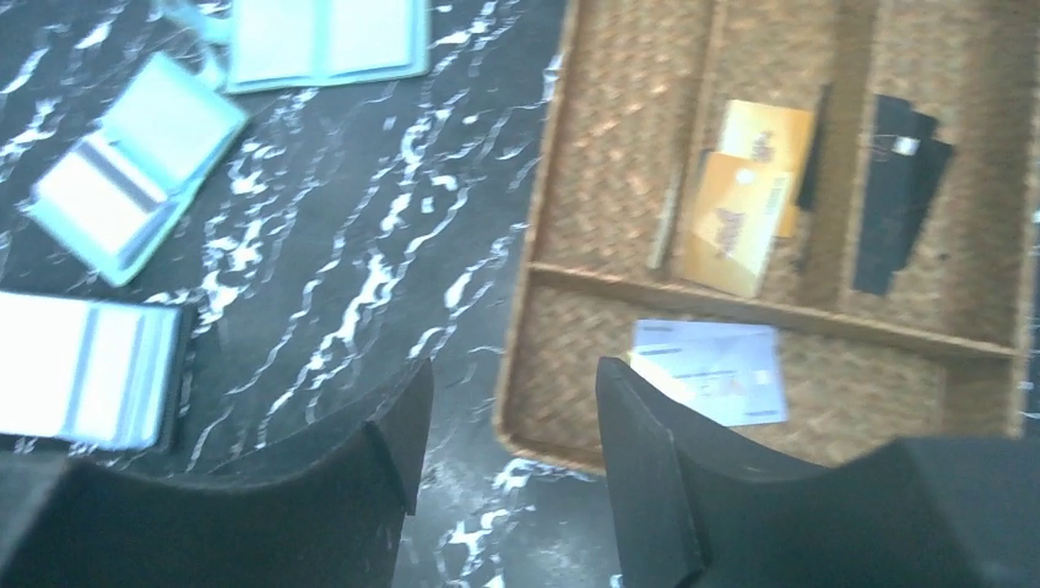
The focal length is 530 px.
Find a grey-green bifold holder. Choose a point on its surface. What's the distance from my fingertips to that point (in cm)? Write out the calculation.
Where the fingertips would meet: pixel (514, 367), depth ~ 14.9 cm
Grey-green bifold holder: pixel (113, 195), depth ~ 38.5 cm
Forward = object depth - fingertip depth = 38.5 - 14.9 = 23.6 cm
Right of the fingertips ~ -29.6 cm
Down from the fingertips ~ -9.5 cm
Total distance = sqrt(forward**2 + right**2 + down**2) = sqrt(23.6**2 + (-29.6)**2 + (-9.5)**2) = 39.0 cm
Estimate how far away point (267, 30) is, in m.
0.40
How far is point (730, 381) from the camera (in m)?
0.32
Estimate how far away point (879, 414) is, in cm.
31.3
